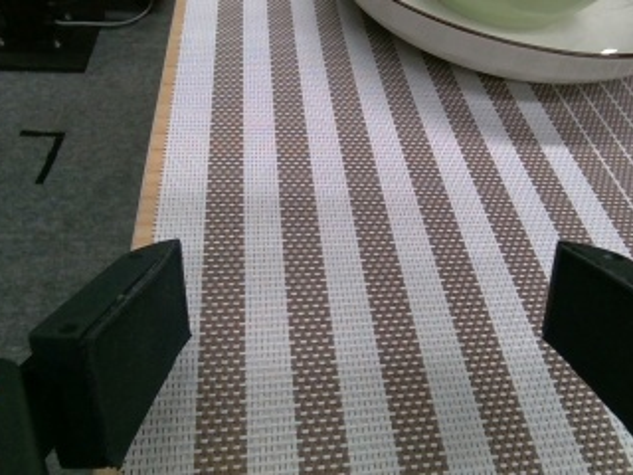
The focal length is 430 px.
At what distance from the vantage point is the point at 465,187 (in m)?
0.15

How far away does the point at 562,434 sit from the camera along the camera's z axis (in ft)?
0.34

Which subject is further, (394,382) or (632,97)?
(632,97)

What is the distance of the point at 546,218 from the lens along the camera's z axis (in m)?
0.14

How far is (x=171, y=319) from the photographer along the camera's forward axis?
0.09 meters

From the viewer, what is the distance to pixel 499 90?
0.596 ft

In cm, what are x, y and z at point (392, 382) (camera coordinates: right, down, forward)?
(1.9, 3.6, 10.7)

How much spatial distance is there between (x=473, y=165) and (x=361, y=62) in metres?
0.07

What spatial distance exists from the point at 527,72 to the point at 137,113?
1.09 m

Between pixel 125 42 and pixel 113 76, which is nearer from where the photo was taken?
pixel 113 76

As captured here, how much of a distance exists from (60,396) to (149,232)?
7.0 cm

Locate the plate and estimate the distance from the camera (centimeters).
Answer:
(544, 48), 14.4 centimeters

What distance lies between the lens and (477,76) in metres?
0.19

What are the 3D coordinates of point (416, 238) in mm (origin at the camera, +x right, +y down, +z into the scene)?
(31, 0, 133)

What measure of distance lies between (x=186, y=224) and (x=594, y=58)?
0.481 ft

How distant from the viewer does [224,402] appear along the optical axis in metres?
0.10

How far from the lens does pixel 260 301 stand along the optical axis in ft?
0.38

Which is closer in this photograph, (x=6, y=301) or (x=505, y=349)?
(x=505, y=349)
